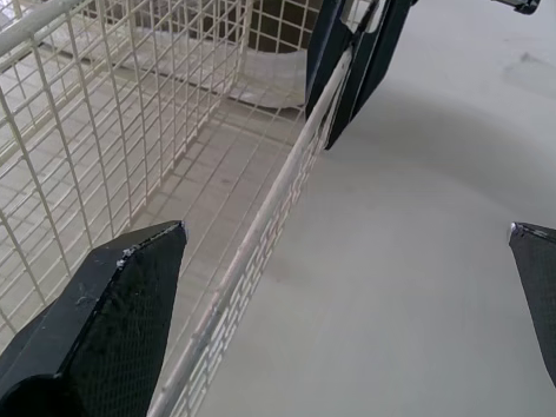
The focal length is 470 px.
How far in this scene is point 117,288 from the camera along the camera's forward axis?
0.222 feet

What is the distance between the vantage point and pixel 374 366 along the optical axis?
217mm

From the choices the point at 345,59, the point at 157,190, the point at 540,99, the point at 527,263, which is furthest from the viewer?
the point at 540,99

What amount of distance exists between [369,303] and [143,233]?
0.575 feet

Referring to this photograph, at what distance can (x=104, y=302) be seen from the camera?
6.4 cm

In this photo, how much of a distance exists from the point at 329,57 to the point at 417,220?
0.124 m

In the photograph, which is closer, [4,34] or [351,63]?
[4,34]

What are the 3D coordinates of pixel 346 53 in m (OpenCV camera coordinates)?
(0.028, -0.062, 0.185)

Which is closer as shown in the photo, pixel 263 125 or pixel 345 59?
pixel 345 59

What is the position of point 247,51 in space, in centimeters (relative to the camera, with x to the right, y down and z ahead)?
(-1.9, -9.8, 29.0)

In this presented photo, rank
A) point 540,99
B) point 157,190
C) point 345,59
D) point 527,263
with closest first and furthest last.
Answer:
point 527,263, point 345,59, point 157,190, point 540,99

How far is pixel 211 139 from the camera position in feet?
0.967

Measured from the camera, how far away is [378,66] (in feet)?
0.611

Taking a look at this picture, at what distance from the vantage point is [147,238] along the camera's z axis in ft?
0.266

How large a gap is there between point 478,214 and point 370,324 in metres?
0.112

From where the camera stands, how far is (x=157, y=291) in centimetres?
8.3

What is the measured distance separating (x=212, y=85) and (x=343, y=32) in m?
0.136

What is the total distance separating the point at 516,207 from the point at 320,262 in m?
0.145

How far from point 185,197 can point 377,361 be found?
0.134 meters

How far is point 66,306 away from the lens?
0.210 feet

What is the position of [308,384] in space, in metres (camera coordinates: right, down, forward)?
(0.013, 0.079, 0.208)

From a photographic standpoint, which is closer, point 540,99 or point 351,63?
point 351,63

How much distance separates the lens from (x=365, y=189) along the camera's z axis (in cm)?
28.7
